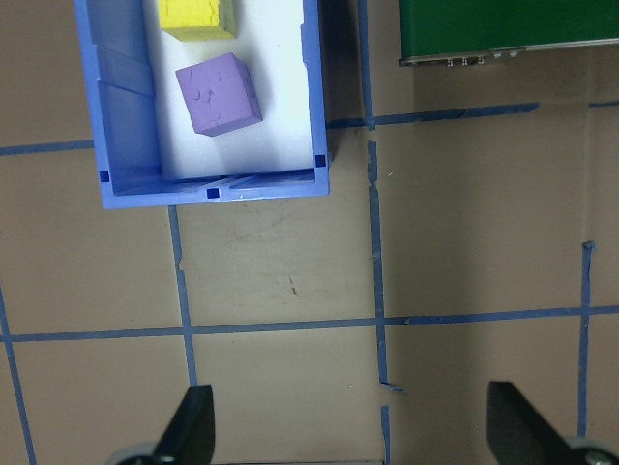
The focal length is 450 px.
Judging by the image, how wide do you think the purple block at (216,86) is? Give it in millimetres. 69 mm.
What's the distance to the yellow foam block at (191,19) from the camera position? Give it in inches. 16.2 in.
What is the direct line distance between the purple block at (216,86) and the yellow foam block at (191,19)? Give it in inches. 2.5 in.
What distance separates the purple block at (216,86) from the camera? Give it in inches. 16.5 in.
